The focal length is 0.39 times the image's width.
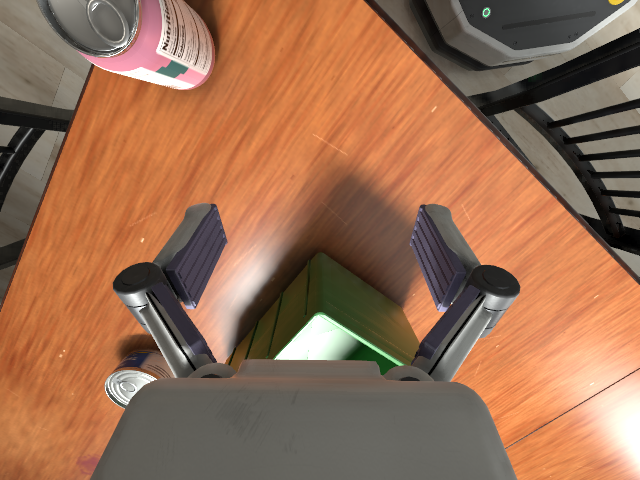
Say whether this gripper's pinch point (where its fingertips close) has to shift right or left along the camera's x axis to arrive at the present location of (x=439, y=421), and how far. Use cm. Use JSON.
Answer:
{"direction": "right", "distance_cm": 2.2}

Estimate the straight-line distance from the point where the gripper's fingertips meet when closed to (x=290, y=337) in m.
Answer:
0.13

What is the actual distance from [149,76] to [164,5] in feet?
0.15

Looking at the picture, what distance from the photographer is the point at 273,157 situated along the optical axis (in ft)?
0.94

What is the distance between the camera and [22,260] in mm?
335

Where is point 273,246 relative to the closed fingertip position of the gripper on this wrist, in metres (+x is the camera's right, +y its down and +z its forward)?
(-0.056, 0.017, 0.192)

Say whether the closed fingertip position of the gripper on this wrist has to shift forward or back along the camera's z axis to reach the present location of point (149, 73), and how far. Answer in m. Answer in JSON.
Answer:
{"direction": "forward", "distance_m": 0.046}

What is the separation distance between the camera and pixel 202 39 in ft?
0.70

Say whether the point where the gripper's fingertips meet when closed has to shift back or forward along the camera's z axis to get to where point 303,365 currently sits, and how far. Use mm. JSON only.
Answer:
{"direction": "back", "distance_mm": 75}

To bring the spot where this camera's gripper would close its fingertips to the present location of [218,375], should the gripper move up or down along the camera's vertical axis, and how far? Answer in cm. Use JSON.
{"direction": "down", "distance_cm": 4.2}

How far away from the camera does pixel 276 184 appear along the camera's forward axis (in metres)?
0.30

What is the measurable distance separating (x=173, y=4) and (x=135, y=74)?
5.1cm

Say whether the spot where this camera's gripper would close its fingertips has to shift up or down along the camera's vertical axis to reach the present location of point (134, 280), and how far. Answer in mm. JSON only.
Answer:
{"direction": "down", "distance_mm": 22}

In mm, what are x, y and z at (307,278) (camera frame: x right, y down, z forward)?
(-13, 41, 285)

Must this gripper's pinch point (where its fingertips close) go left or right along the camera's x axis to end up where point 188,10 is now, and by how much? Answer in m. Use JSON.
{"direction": "left", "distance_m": 0.096}

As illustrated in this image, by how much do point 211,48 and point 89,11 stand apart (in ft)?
0.32

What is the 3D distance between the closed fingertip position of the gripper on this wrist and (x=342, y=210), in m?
0.18

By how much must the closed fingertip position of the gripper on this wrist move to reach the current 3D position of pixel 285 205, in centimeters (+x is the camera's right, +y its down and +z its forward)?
(-3.9, -3.1, 17.2)

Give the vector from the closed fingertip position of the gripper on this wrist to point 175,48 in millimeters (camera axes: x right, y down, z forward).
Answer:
(-97, -121, 45)

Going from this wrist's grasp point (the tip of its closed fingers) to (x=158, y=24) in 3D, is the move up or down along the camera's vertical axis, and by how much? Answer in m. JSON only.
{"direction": "up", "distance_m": 0.120}
